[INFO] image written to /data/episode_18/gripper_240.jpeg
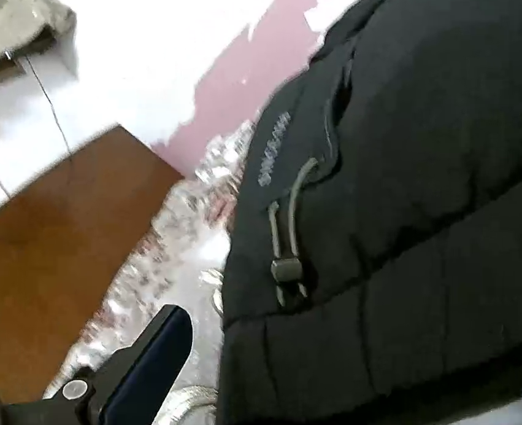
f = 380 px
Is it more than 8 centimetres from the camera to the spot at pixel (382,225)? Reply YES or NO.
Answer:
YES
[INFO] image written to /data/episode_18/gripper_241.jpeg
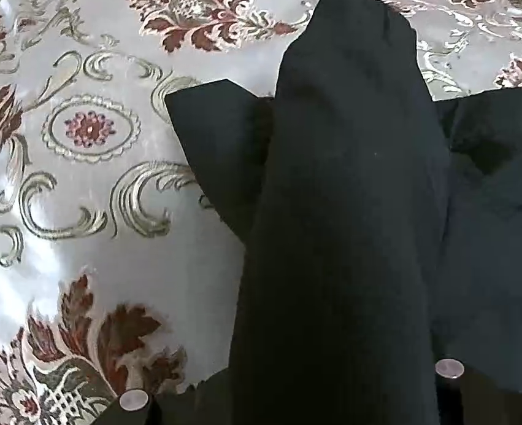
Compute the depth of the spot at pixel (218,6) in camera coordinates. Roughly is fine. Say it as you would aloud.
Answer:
thirty-seven centimetres
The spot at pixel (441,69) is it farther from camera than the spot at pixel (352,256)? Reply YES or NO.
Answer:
YES
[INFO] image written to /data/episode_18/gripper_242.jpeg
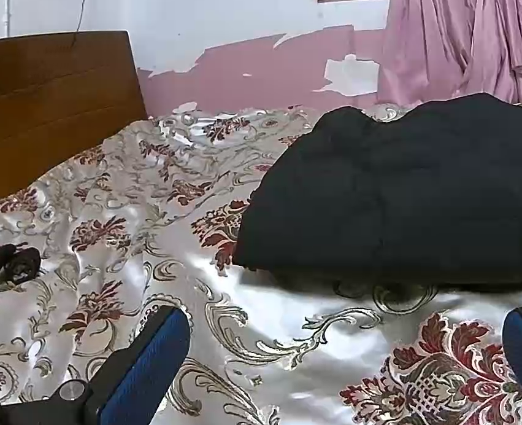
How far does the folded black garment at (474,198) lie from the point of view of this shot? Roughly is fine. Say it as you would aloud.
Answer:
twenty-eight centimetres
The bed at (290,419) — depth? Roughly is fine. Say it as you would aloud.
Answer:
twenty-seven centimetres
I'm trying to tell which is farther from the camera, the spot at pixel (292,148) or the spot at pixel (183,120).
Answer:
the spot at pixel (183,120)
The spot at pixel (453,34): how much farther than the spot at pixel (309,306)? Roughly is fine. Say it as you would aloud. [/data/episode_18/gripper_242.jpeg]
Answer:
seventy-nine centimetres
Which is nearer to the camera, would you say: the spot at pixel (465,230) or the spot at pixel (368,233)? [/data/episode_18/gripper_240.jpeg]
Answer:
the spot at pixel (465,230)
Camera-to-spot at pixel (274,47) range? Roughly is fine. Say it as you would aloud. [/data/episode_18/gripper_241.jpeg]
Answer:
thirty-five centimetres
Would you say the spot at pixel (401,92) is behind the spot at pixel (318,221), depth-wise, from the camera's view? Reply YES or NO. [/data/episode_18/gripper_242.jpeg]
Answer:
YES
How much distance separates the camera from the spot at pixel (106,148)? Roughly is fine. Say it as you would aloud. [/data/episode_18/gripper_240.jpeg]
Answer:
one hundred forty-four centimetres
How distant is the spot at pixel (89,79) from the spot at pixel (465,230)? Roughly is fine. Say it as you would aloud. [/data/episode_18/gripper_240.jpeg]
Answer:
one hundred eighty-four centimetres
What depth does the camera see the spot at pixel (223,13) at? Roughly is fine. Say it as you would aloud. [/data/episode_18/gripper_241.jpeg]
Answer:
thirty-seven centimetres
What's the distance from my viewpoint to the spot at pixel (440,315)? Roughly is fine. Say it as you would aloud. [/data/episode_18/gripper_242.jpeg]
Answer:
thirty centimetres
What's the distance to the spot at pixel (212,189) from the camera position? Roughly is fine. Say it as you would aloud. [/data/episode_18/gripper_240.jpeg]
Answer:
one hundred twenty centimetres
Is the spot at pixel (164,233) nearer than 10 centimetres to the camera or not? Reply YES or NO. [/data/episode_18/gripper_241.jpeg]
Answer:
NO
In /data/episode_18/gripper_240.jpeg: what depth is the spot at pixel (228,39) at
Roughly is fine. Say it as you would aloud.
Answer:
one hundred thirty-six centimetres
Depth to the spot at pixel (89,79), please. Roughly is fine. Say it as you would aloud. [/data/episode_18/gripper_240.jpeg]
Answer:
one hundred fifty-eight centimetres
